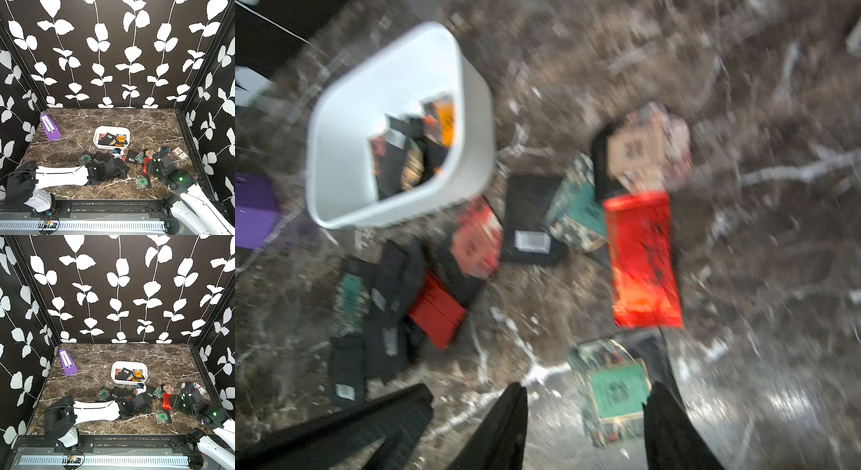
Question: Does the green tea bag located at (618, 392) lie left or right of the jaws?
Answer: Right

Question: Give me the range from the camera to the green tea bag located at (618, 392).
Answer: 22.1 cm

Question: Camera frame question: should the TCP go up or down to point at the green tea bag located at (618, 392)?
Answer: Down

